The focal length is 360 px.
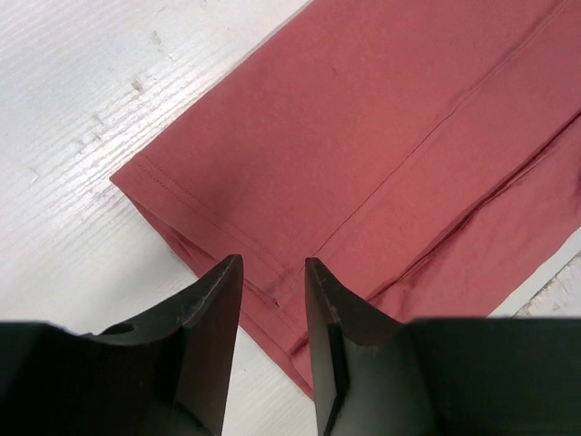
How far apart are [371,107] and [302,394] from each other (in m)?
0.219

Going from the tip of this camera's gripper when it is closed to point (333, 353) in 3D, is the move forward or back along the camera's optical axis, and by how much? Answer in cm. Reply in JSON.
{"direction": "back", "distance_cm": 8.1}

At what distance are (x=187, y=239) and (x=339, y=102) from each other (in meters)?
0.135

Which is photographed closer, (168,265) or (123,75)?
(123,75)

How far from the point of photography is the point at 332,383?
6.9 centimetres

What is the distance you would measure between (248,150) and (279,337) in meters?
0.134

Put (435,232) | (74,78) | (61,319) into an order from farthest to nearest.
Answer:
(435,232) > (61,319) > (74,78)

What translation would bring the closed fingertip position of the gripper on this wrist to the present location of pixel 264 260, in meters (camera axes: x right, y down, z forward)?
(-0.010, 0.008, 0.094)

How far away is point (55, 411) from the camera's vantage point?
0.033 metres

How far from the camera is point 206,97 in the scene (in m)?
0.216

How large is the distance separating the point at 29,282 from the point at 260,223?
145mm

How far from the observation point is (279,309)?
0.829 ft

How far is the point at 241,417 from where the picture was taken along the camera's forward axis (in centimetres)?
26.3

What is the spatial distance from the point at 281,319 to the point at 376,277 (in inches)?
3.09

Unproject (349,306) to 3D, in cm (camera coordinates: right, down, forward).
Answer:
(1.6, 2.1, 9.2)

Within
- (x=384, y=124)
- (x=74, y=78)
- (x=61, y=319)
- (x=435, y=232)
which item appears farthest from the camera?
(x=435, y=232)

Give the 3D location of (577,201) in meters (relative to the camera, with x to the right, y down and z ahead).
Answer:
(0.251, -0.019, 0.302)

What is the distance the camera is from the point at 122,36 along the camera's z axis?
0.200 metres

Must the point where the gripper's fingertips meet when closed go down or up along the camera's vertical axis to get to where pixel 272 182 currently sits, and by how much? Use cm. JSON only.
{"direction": "up", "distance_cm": 4.4}

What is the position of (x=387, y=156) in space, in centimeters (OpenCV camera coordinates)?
(7.2, -4.8, 25.4)

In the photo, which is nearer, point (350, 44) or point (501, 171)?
point (350, 44)

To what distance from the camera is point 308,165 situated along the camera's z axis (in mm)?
241

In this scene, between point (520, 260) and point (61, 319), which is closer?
point (61, 319)

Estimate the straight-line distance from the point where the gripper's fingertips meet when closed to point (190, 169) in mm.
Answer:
101

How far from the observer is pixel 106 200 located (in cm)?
21.4

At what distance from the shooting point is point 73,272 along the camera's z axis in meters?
0.216

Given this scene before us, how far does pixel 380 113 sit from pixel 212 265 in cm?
15.6
